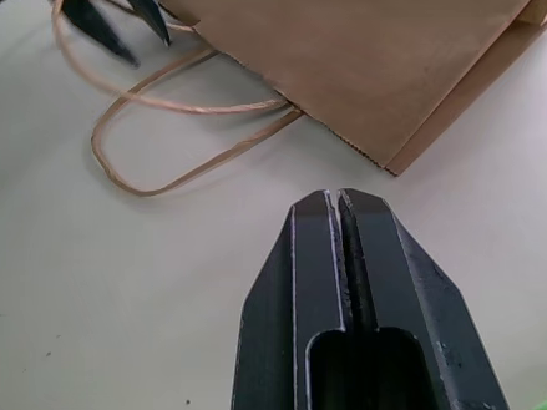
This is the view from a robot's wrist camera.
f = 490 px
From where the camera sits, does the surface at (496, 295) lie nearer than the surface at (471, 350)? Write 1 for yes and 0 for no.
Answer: 0
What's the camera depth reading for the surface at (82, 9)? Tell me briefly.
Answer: 26.1 cm from the camera.
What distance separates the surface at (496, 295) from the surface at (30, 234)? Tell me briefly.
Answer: Close to 21.1 cm.
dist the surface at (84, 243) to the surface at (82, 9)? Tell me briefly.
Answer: ~12.8 cm
